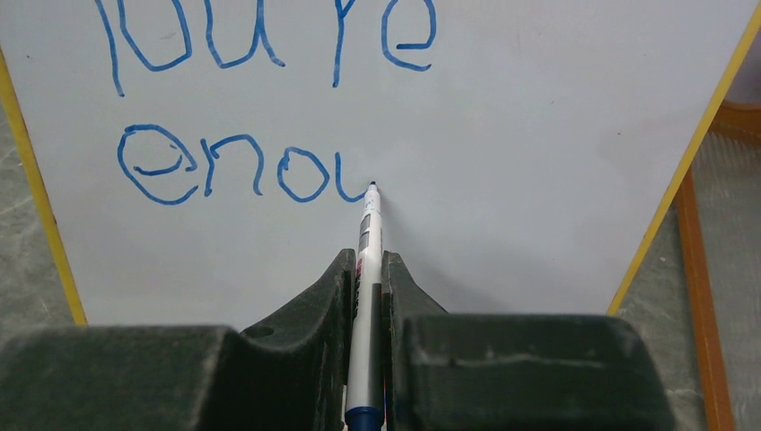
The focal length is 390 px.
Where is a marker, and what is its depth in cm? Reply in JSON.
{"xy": [365, 412], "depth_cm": 8.8}
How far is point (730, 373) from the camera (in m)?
0.342
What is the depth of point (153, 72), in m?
0.175
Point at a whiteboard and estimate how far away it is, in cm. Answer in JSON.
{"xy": [513, 109], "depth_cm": 19.7}
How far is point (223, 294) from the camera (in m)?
0.232
